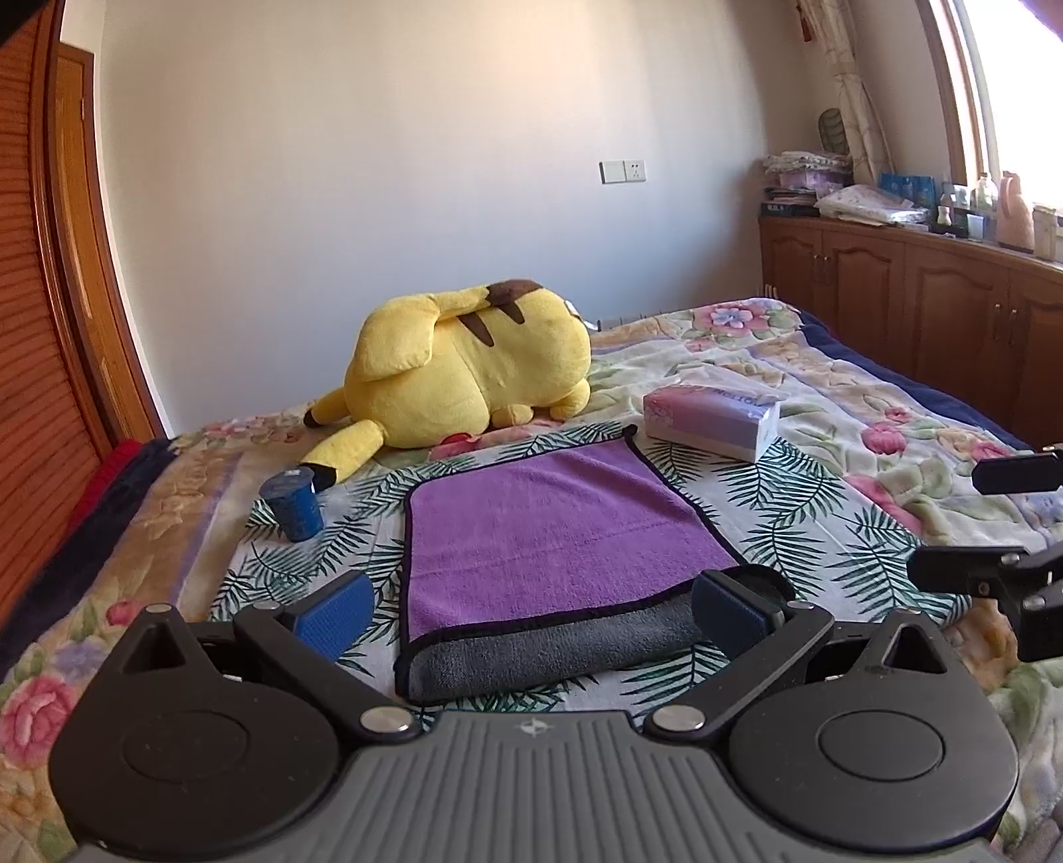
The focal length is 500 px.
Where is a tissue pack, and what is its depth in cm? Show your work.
Pixel: (711, 414)
Edges: (704, 451), (716, 388)
Span in pixels = √((716 - 704)² + (451 - 388)²) = 64 px
Physical span ≈ 7.7 cm
Distance = focal length · physical span / span in pixels = 500 · 7.7 / 64 = 60.2 cm
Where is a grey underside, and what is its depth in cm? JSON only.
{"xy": [551, 648], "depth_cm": 32.1}
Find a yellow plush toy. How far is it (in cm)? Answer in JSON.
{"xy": [464, 371], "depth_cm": 71.4}
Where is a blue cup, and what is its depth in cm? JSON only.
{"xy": [295, 504], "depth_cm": 49.6}
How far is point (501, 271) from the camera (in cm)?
166.1
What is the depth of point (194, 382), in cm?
155.1
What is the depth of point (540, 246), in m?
1.643
